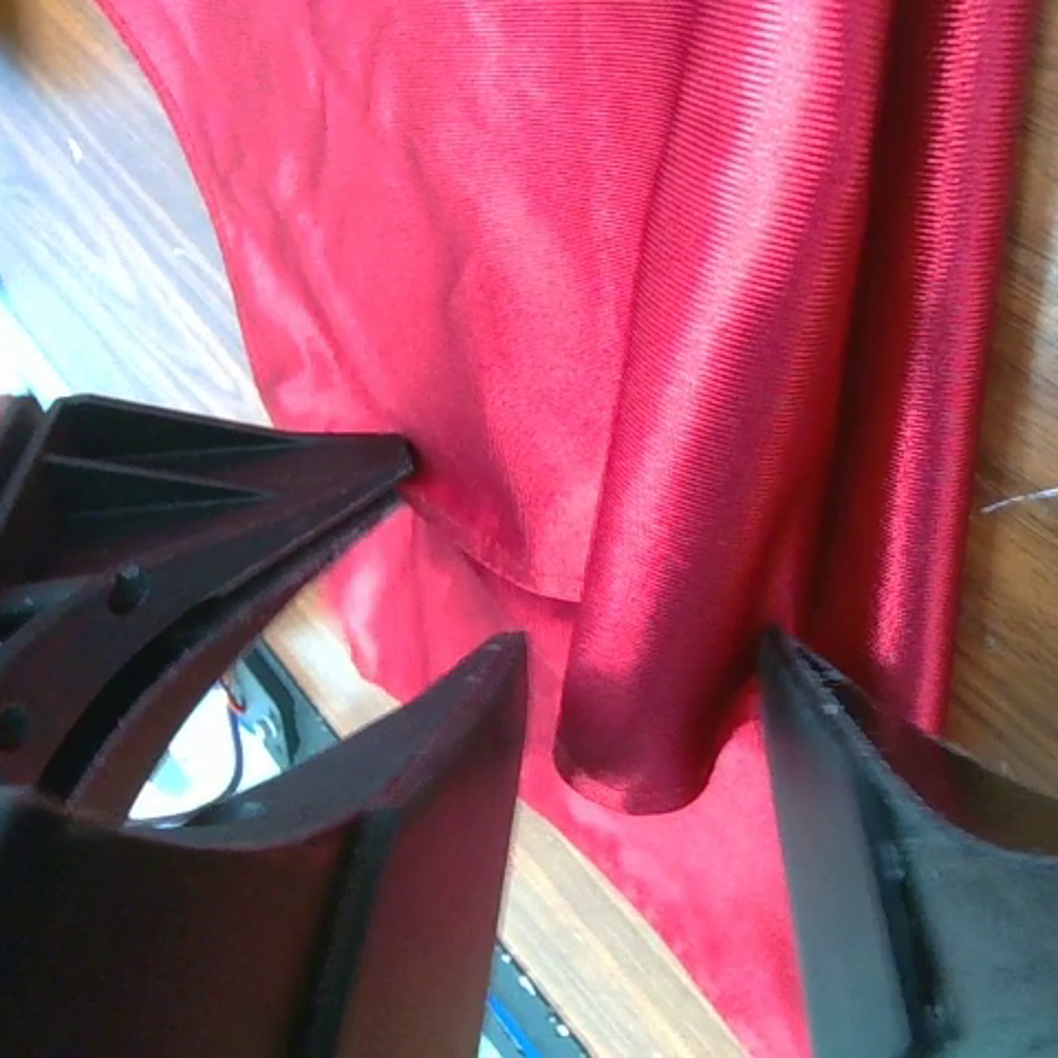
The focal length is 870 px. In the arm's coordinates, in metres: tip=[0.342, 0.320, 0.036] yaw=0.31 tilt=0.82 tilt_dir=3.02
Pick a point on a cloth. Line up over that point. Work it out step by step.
Cloth: pixel (655, 258)
Spot straight below the gripper: (641, 646)
Offset right in the image ≈ 0.003 m
Offset up in the image ≈ 0.066 m
Image right, in the arm's axes = (cos(yaw), sin(yaw)) = (cos(0.31), sin(0.31)) = (0.952, 0.305)
Image up, in the arm's axes = (-sin(yaw), cos(yaw)) = (-0.305, 0.952)
Move = offset right × image right + offset up × image up = 0.003 × (0.952, 0.305) + 0.066 × (-0.305, 0.952) = (-0.017, 0.064) m
New position = tip + move = (0.342, 0.320) + (-0.017, 0.064) = (0.325, 0.384) m
Length of the move = √((-0.017)² + 0.064²) = 0.066 m
Lined up before the move (within 0.02 m)? 0.066 ≥ 0.02, so no
